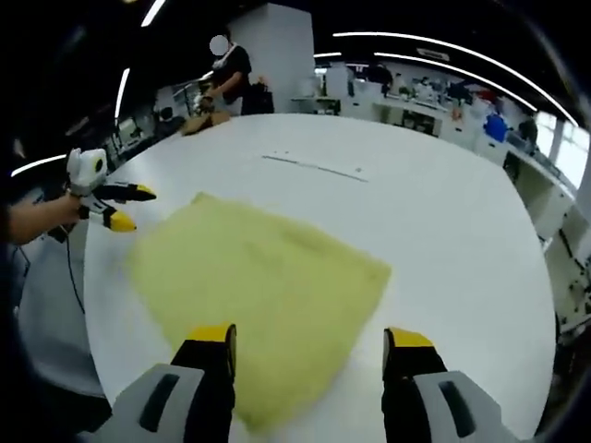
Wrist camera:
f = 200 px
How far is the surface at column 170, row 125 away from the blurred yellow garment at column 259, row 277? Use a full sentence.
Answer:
The Euclidean distance from the surface at column 170, row 125 to the blurred yellow garment at column 259, row 277 measures 322.5 cm.
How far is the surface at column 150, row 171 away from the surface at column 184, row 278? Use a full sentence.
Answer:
The Euclidean distance from the surface at column 150, row 171 to the surface at column 184, row 278 measures 69.6 cm.
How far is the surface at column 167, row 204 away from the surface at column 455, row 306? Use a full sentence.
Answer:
The Euclidean distance from the surface at column 167, row 204 to the surface at column 455, row 306 measures 53.9 cm.
